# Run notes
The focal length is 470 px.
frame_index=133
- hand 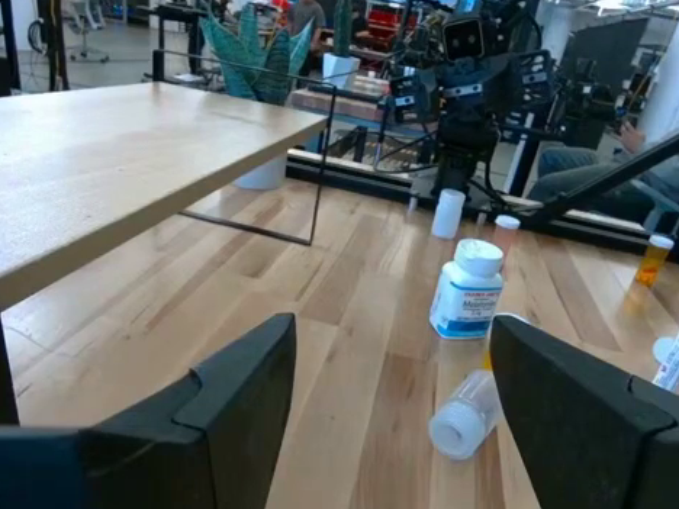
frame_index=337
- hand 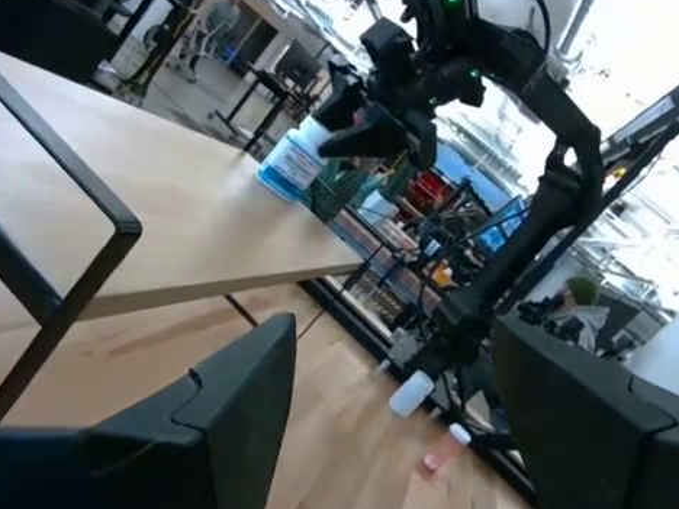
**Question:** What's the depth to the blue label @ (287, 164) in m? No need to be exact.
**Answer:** 0.49

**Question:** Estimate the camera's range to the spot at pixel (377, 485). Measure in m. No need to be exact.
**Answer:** 0.47

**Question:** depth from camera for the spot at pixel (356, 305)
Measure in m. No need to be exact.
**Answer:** 0.86

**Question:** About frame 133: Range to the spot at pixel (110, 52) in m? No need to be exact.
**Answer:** 4.43

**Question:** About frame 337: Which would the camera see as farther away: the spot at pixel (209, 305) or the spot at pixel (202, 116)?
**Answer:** spot at pixel (202, 116)

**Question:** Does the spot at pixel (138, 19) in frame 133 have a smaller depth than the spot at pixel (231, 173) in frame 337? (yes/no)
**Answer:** No.

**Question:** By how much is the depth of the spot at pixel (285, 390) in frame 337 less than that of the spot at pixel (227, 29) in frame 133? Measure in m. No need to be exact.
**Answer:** 0.55

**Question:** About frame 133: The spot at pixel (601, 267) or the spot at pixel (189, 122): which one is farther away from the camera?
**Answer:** spot at pixel (601, 267)

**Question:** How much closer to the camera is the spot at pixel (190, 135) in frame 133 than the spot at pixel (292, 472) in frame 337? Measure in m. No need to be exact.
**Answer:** 0.07

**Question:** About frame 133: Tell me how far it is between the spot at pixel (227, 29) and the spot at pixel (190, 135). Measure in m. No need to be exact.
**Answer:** 0.38

